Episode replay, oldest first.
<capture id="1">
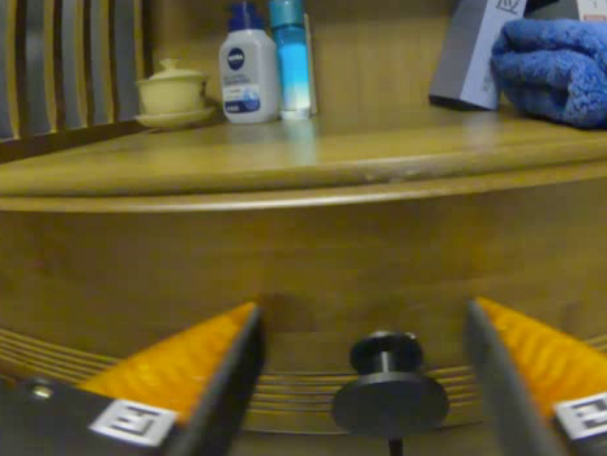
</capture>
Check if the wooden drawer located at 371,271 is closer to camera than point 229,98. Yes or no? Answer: yes
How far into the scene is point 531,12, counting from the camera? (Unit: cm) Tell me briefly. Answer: Close to 32.1 centimeters.
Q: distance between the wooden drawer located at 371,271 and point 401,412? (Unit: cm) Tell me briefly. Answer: Around 5.5 centimeters.
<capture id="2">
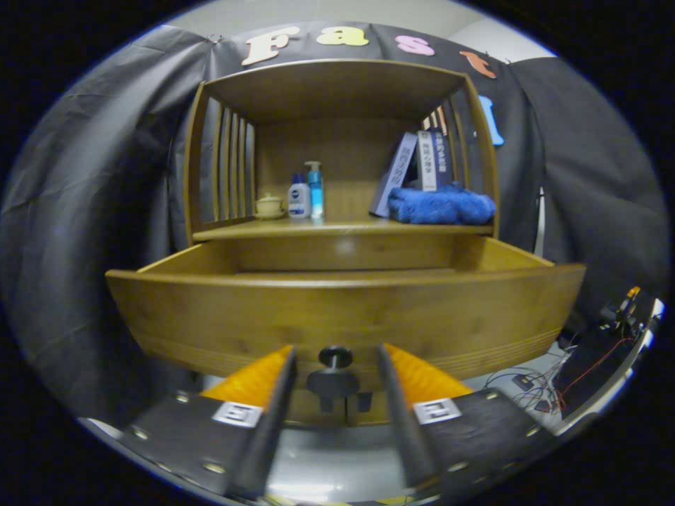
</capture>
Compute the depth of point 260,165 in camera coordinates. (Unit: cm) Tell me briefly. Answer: About 64.3 centimeters from the camera.
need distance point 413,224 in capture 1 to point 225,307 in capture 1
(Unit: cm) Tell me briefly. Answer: It comes to 7.6 centimeters.
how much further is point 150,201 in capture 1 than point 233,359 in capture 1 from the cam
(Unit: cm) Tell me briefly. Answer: Close to 3.6 centimeters.
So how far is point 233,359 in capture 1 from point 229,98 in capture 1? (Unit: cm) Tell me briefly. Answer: My estimate is 34.5 centimeters.
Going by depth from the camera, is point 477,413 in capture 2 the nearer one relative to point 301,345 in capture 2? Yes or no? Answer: yes
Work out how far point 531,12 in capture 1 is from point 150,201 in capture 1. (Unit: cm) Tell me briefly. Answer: My estimate is 39.4 centimeters.
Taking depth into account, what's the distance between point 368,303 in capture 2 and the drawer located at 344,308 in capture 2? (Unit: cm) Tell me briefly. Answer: 1.4 centimeters
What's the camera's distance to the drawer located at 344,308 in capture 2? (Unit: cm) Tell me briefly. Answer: 13.0 centimeters or so.
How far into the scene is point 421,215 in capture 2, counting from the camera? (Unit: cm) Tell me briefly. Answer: Roughly 33.0 centimeters.
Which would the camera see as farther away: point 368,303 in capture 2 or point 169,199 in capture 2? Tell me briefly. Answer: My answer is point 169,199 in capture 2.
